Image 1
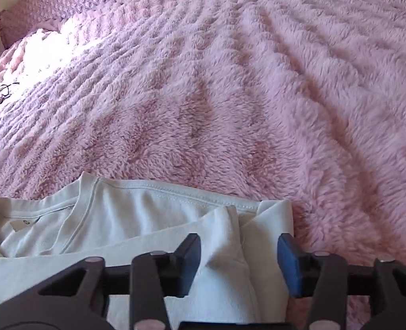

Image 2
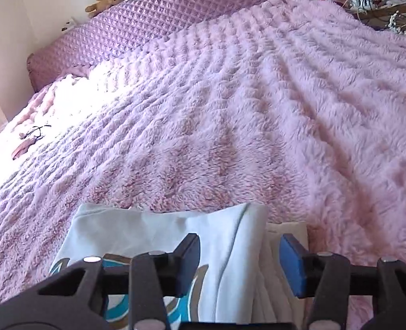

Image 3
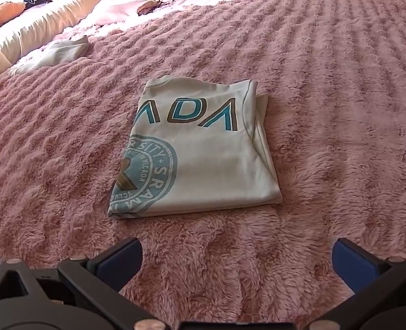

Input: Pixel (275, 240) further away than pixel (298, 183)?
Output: no
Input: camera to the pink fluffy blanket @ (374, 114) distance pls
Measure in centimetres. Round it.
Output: 48
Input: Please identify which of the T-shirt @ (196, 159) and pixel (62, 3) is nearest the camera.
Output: T-shirt @ (196, 159)
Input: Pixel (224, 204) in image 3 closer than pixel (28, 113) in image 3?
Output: yes
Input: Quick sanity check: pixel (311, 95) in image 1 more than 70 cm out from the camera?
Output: no
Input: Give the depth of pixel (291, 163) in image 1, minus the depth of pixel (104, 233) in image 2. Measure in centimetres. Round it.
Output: -3
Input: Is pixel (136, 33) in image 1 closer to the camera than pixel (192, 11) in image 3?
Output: yes
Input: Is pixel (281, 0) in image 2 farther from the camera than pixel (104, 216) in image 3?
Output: yes
